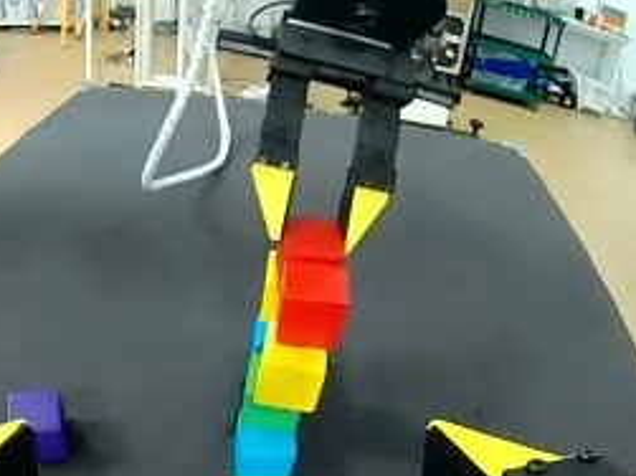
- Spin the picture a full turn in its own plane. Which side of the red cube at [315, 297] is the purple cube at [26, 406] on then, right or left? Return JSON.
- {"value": "left"}
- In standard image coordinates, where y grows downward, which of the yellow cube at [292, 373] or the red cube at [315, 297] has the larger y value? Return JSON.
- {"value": "the yellow cube"}
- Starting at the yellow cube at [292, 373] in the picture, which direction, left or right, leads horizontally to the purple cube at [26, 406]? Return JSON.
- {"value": "left"}
